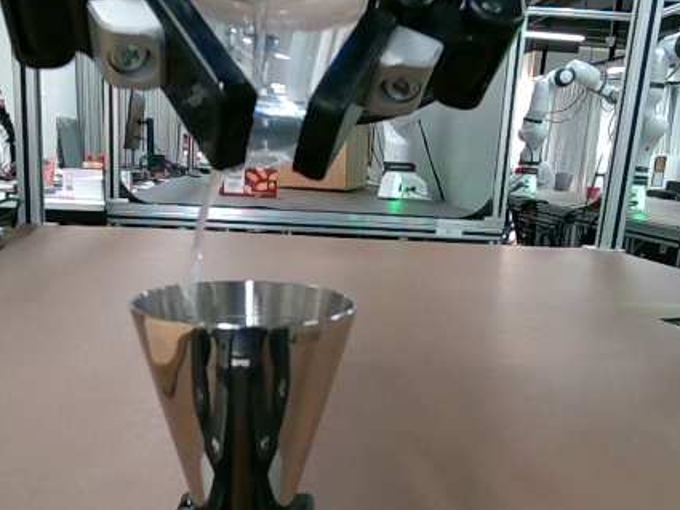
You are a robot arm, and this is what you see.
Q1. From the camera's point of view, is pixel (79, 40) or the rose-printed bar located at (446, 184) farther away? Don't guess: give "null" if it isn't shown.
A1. null

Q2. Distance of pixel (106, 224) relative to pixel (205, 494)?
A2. 1718 mm

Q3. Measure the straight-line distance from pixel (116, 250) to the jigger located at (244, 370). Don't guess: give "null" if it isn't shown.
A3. 933 mm

